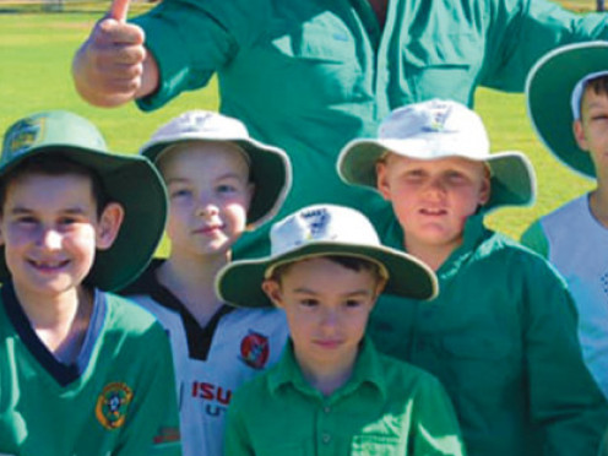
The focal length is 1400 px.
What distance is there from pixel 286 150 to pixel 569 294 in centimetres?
97

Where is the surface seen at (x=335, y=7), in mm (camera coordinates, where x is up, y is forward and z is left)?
(663, 4205, -94)

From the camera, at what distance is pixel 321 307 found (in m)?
3.35

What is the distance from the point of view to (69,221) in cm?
333

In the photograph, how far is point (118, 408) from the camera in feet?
11.0

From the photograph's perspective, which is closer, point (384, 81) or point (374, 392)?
point (374, 392)

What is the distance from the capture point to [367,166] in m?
3.84

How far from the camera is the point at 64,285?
3.29 meters

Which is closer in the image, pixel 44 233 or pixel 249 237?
pixel 44 233

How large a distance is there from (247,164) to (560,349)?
102cm

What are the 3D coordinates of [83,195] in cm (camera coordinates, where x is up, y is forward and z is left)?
(8, 337, 53)

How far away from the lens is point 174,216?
3804 mm

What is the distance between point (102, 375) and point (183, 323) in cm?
48

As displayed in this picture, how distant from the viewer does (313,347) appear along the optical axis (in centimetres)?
334

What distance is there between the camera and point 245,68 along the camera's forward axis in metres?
4.26

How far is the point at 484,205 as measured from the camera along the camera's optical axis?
12.4 feet

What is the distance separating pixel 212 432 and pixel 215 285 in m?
0.39

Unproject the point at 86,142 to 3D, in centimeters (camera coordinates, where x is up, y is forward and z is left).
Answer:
(20, 331, 52)

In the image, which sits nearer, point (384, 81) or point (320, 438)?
point (320, 438)

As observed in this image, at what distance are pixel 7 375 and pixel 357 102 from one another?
4.52 feet

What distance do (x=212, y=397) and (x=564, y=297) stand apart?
0.95m
